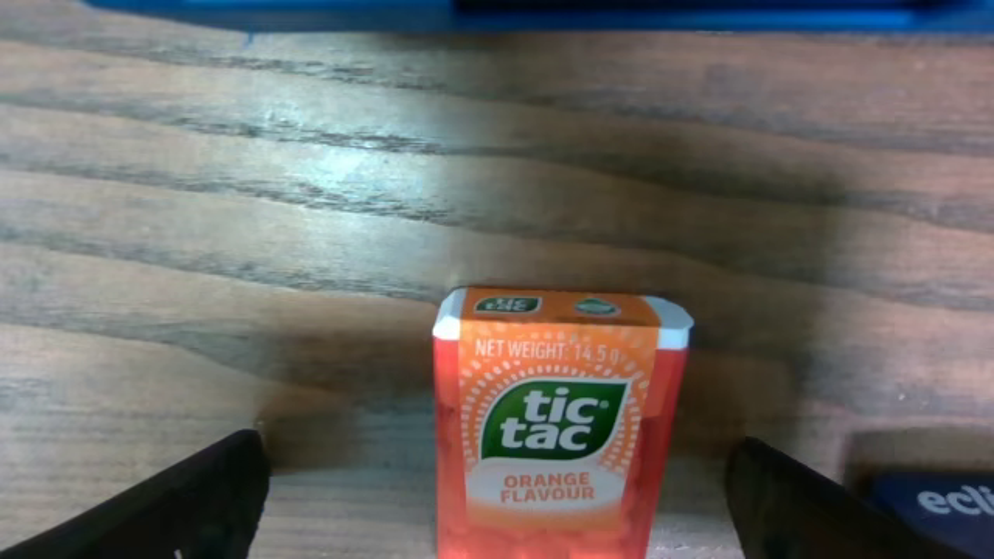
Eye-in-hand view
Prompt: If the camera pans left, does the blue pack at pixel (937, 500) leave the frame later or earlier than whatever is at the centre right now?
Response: earlier

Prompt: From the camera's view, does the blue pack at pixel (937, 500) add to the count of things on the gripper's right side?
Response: yes

